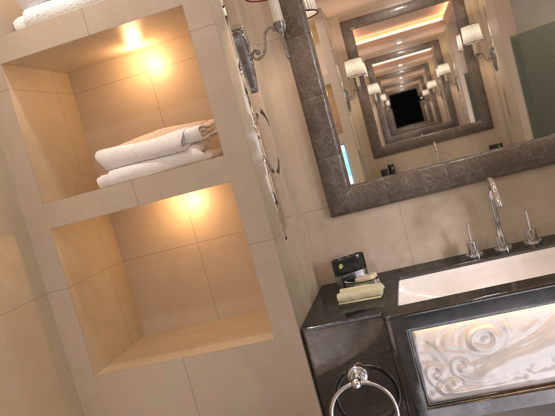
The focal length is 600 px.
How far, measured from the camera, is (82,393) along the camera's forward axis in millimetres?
1972

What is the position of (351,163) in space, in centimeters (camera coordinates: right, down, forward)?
(27, -16, 217)

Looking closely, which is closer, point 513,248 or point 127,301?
point 513,248

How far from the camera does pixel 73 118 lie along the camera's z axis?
2.20m

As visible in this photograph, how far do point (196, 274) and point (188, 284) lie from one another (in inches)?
2.0

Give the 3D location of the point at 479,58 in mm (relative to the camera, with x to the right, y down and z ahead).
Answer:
(690, -512, 2031)

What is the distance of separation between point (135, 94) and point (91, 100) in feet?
0.56

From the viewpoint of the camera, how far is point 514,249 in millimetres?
2017

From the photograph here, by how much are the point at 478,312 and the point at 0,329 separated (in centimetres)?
132

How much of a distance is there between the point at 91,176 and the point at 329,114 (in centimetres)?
89

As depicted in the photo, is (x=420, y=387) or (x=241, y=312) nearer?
(x=420, y=387)

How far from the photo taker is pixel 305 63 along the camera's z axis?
2132 millimetres

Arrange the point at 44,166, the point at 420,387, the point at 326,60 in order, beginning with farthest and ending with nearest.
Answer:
the point at 326,60, the point at 44,166, the point at 420,387

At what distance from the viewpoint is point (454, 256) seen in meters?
2.15

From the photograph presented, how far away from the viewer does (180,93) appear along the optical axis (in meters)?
2.16

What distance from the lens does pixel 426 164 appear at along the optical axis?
6.95ft

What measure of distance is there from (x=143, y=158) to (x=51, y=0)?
1.80 feet

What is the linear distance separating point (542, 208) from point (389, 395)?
888 millimetres

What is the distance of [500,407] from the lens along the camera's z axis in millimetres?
1658

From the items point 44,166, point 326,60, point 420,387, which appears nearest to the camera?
point 420,387

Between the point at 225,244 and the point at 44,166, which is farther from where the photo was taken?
the point at 225,244

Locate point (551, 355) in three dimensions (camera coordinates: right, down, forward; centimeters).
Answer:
(75, 41, 163)

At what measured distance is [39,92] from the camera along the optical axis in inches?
79.9
